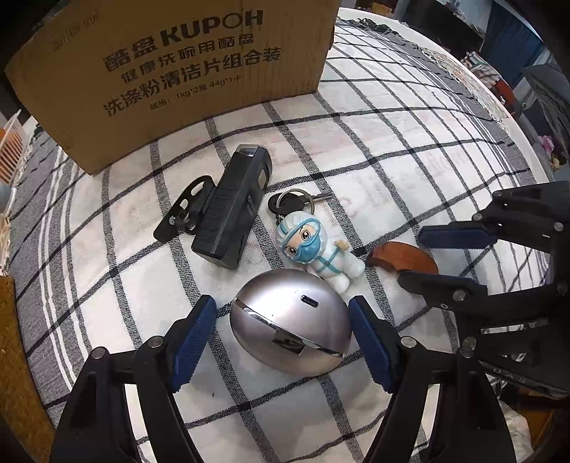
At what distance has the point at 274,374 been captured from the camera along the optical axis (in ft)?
0.355

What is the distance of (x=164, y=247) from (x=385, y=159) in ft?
0.587

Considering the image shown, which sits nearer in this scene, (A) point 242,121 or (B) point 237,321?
(B) point 237,321

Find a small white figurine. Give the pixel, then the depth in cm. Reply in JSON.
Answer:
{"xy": [321, 249], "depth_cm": 10.8}

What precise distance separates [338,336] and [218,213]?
0.083m

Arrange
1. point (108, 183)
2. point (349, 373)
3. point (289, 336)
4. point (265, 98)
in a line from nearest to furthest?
point (289, 336)
point (349, 373)
point (108, 183)
point (265, 98)

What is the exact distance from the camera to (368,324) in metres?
0.087

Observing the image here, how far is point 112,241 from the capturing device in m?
0.123

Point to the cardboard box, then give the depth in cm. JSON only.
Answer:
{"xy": [178, 71], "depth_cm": 10.0}

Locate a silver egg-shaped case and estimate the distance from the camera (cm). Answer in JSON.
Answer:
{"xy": [290, 322], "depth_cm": 9.1}

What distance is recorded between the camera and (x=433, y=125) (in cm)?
18.4

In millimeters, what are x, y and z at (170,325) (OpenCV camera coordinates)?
(-67, 50, 112)

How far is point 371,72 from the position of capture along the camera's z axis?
0.205m

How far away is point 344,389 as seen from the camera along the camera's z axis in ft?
0.351

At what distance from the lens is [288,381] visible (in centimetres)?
10.7

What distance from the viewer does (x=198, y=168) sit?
14.3 centimetres

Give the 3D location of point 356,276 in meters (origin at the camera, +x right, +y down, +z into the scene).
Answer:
(0.041, 0.019, 0.115)

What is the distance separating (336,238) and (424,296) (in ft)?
0.214

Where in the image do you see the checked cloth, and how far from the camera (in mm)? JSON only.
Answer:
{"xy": [392, 150], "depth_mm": 162}

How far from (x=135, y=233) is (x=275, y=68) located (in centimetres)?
16.1

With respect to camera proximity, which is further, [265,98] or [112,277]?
[265,98]
